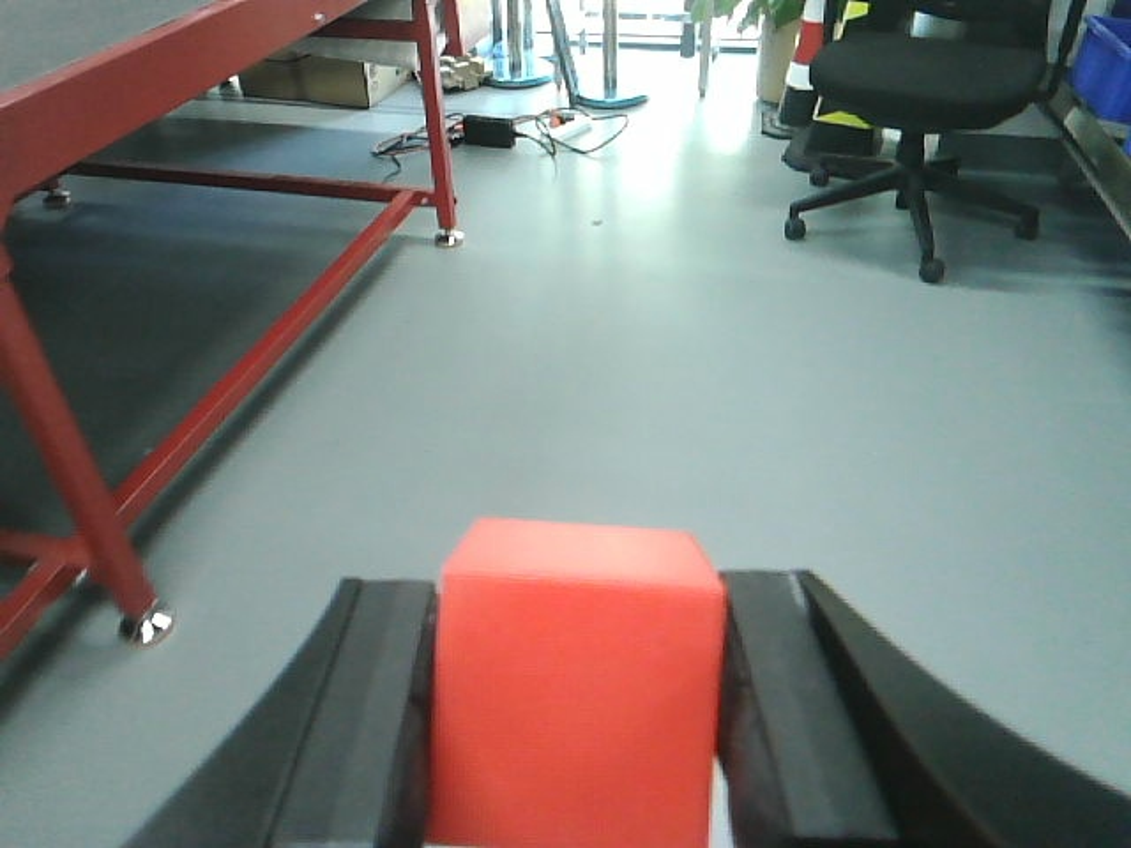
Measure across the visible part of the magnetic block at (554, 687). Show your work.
Actual size ≈ 3.0 cm
Edges: (435, 679), (717, 698)
Size in the image = √((717 − 435)² + (698 − 679)²) = 283 px
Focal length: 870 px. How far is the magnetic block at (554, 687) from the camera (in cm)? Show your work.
Distance = focal length × actual size ÷ size in the image = 870 × 3.0 ÷ 283 = 9.2 cm
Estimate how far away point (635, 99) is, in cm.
326.9
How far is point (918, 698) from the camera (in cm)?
8.3
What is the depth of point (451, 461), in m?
1.634
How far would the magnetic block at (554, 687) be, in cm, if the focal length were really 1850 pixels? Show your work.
Distance = focal length × actual size ÷ size in the image = 1850 × 3.0 ÷ 283 = 19.6 cm
